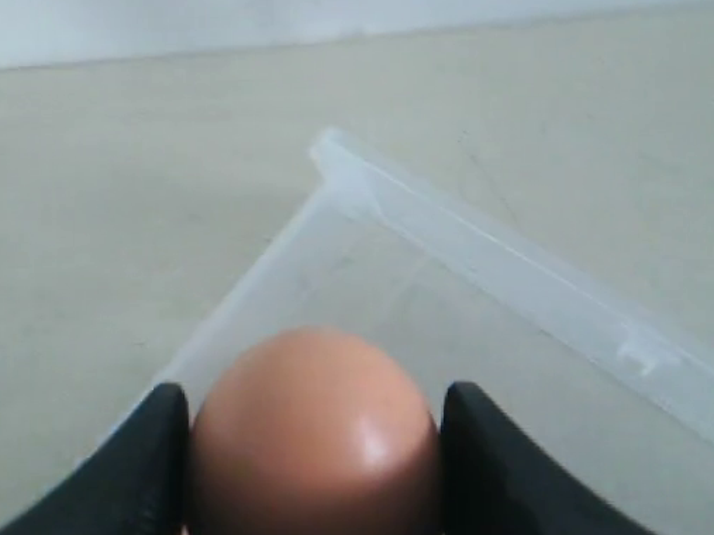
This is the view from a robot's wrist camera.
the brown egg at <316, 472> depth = 9.5 cm
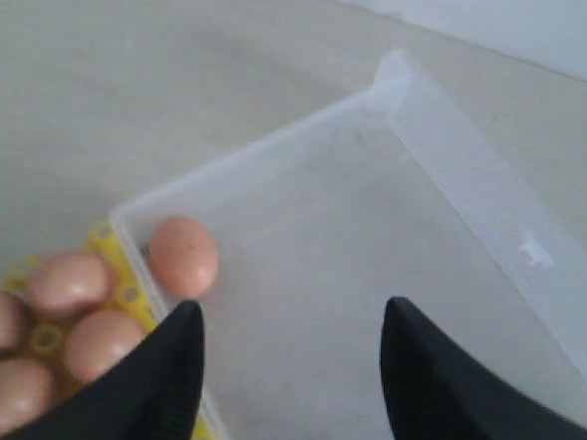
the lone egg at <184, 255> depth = 30.9 cm
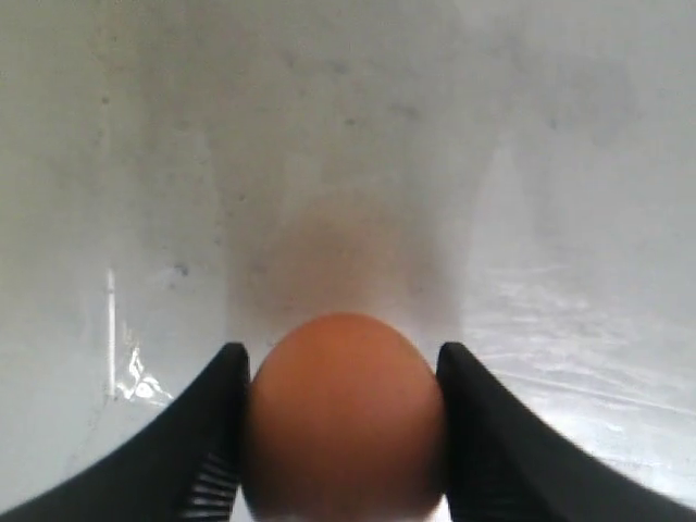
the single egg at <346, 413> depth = 9.0 cm
